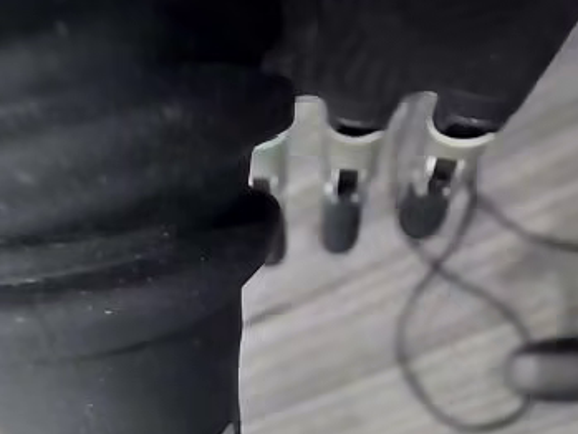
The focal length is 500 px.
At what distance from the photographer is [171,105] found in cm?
4.9

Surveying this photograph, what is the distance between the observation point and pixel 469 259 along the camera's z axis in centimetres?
55.7

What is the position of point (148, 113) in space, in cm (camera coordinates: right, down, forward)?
(-1.3, -0.9, 4.9)

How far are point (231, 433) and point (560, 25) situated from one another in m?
0.093

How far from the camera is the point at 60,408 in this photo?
56mm

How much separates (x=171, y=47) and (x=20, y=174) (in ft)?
0.058

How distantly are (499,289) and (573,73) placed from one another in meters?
0.244

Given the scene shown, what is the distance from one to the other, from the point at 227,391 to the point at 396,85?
0.073 meters

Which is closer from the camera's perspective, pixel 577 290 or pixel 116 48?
pixel 116 48

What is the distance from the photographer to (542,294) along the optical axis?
52.7cm

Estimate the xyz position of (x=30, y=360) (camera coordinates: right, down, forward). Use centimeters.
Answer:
(-2.8, 1.5, 5.3)

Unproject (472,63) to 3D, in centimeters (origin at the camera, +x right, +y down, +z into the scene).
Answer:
(3.5, -2.9, 10.1)

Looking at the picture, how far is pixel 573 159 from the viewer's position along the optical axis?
0.546 metres

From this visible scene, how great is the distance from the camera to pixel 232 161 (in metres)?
0.056

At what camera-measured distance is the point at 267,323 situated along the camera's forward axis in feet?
2.016

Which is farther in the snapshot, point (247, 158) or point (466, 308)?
point (466, 308)

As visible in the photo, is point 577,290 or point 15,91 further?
point 577,290

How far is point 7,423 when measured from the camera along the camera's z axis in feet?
0.191

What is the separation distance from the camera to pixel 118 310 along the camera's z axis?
52mm

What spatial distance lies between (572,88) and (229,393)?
60.9cm
